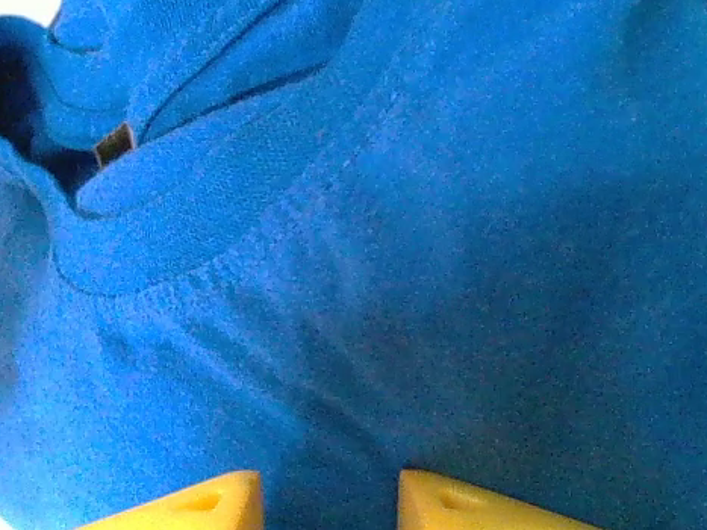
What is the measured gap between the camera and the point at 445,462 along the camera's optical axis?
0.284ft

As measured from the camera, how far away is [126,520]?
0.072 meters

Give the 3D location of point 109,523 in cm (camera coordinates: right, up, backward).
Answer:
(-3.0, -3.2, -7.1)

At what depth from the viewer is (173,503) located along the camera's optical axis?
0.252ft

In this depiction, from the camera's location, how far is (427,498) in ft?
0.260

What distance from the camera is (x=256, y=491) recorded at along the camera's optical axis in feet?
0.277

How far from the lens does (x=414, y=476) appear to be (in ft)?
0.283

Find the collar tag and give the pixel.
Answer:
(114, 140)

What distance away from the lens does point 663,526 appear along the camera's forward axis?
0.073 metres

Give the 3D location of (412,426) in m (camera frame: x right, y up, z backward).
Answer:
(0.009, -0.024, -0.088)

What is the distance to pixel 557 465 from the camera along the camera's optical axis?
79mm
